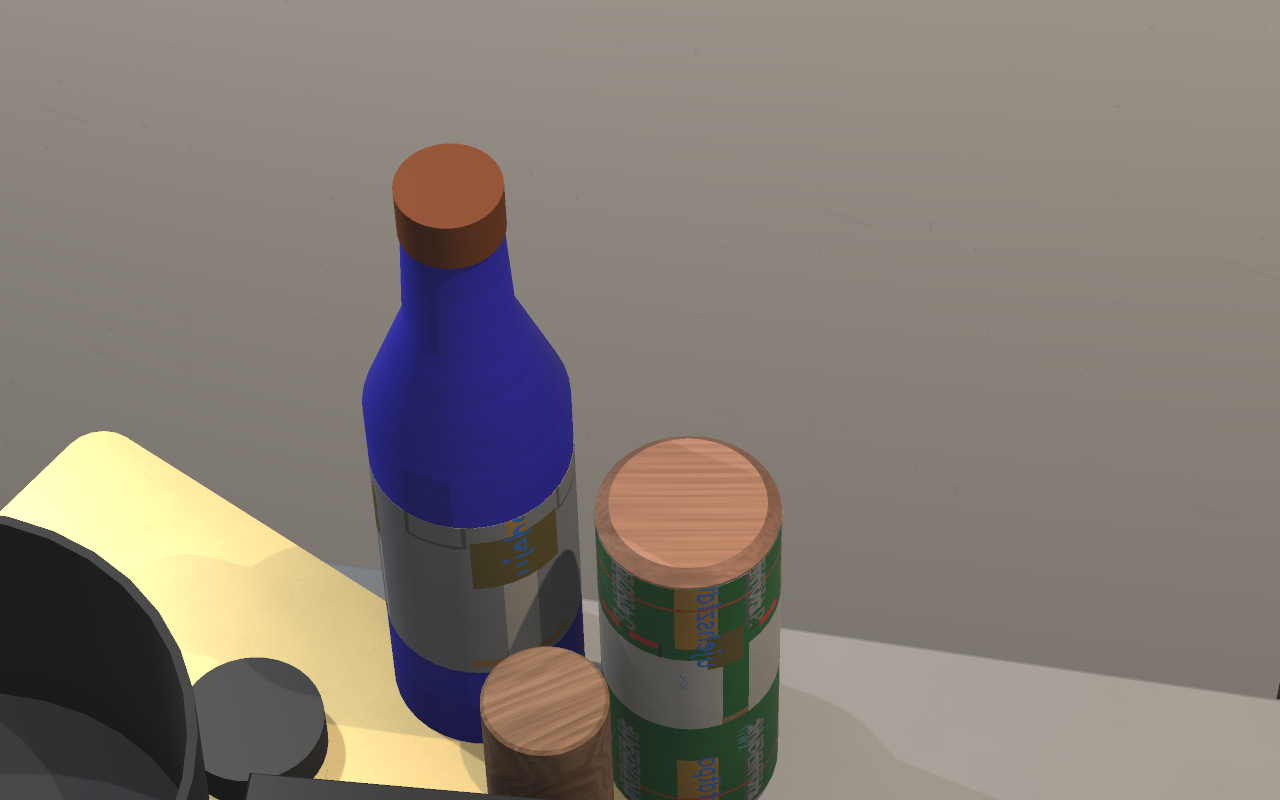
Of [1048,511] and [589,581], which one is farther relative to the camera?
[589,581]

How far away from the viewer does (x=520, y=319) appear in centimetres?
109.8

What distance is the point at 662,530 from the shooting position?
1102 mm

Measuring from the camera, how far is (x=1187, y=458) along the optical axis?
1662 millimetres

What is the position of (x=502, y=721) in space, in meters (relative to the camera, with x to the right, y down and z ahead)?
(-0.039, 0.091, 1.118)

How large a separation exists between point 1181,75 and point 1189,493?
0.860 ft

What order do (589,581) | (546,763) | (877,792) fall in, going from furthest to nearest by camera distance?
(589,581) → (877,792) → (546,763)

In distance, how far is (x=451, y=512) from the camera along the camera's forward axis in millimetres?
1121

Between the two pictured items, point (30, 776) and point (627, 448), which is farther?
point (627, 448)

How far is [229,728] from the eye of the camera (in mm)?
1206

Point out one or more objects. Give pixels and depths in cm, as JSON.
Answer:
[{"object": "bottle", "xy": [468, 451], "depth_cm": 110.3}]

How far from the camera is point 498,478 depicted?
1111 millimetres

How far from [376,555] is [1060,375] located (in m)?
0.369

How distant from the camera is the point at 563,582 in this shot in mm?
1174

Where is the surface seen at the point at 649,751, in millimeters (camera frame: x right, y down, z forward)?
(3, 104, 1168)

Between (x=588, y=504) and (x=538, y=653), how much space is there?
63.9 centimetres

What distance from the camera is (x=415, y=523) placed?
1132 mm

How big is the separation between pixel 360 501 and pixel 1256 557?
0.407 m
